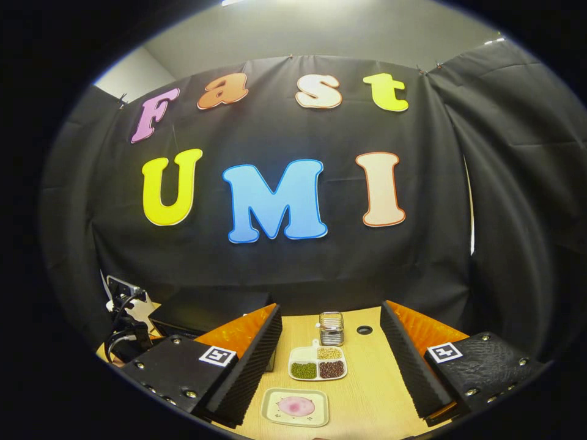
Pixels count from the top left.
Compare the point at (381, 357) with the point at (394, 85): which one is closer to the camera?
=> The point at (381, 357)
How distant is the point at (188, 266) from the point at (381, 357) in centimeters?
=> 73.9 cm
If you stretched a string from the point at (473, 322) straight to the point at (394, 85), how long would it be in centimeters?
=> 126.8 cm
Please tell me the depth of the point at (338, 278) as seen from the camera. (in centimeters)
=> 65.1 cm
